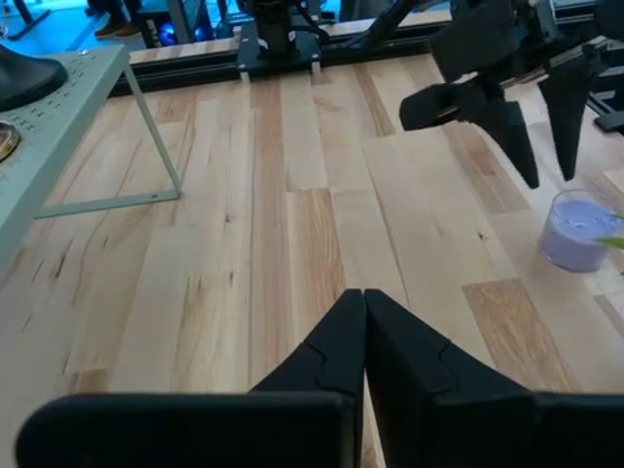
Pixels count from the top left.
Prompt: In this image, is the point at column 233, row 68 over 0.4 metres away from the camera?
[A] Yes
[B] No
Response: A

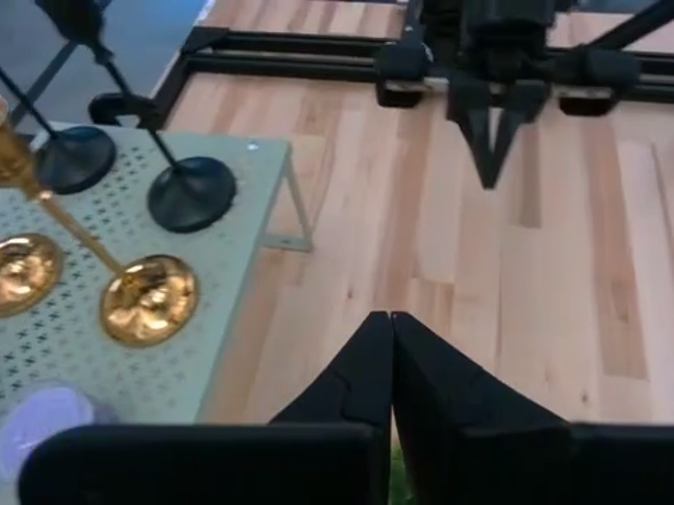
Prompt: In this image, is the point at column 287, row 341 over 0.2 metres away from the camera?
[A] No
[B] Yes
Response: B

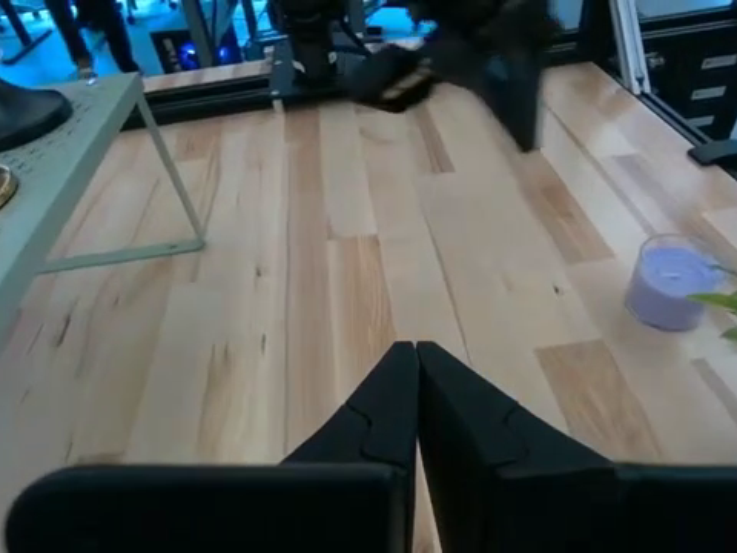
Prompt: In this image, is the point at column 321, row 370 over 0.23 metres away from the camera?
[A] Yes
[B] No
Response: A

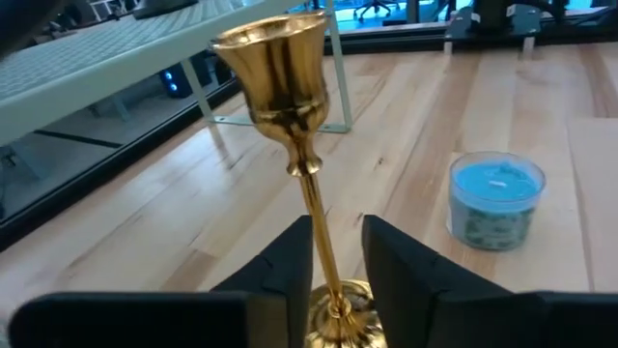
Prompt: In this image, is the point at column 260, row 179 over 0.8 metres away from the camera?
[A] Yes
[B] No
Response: B

